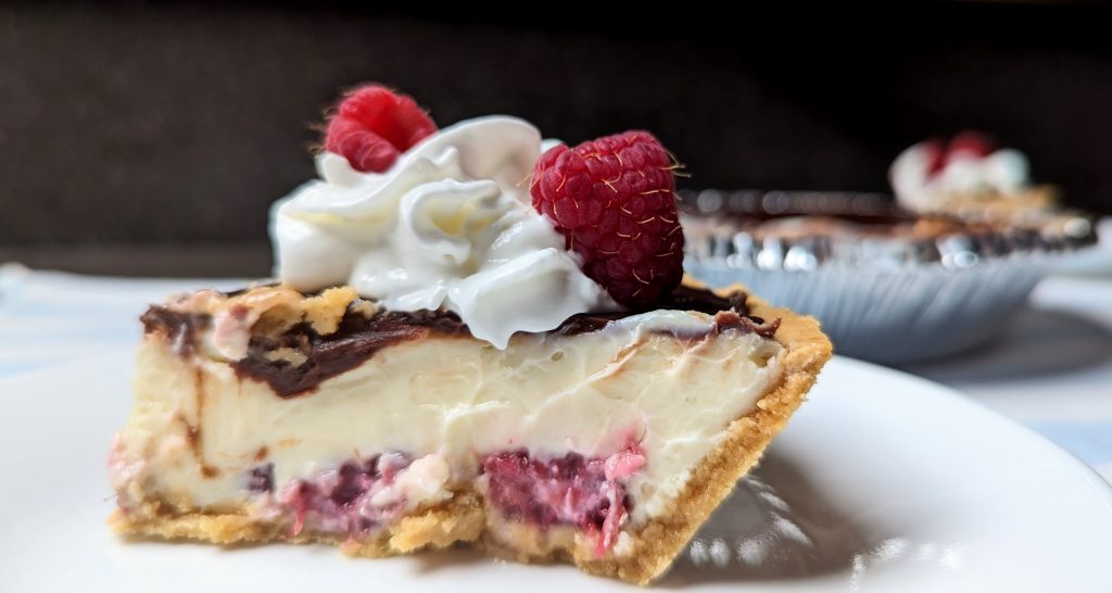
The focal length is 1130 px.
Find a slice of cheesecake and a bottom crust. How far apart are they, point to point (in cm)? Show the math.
Slice of cheesecake: pixel (454, 424), depth ≈ 16.4 cm
Bottom crust: pixel (526, 537), depth ≈ 16.2 cm
Gap in the image plane ≈ 1.9 cm
Depth gap = 16.4 - 16.2 = 0.2 cm
Straight-line distance = sqrt(gap in the image plane^2 + depth gap^2) = sqrt(1.9^2 + 0.2^2) = 1.9 cm
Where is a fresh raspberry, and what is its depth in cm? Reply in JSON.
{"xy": [616, 214], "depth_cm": 16.0}
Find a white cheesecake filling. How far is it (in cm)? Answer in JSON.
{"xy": [453, 412], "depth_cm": 16.4}
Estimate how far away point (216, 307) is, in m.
0.16
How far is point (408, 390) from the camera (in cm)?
16.5
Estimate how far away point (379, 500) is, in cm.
16.5
